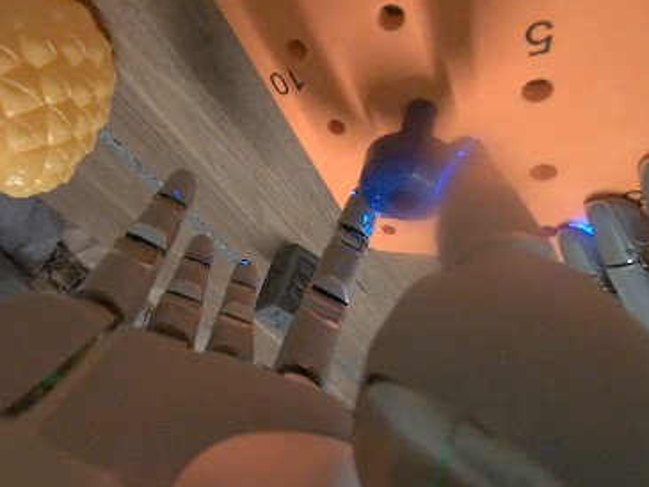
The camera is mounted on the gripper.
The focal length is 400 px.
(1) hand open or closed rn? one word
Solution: Closed
(2) Where along the depth axis is point x=212, y=82, counting from the camera? Use a full sentence.
Solution: From the look of it, point x=212, y=82 is 20.6cm from the camera.
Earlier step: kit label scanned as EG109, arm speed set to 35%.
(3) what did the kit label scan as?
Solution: The kit label scanned as EG109.
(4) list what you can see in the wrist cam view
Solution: Robot fingers, a dark knobbed peg lit blue, an orange board with holes and numbers, a yellow pineapple-textured object and a small dark block on a wood-grain surface.
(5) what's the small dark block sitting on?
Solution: the wood-grain surface
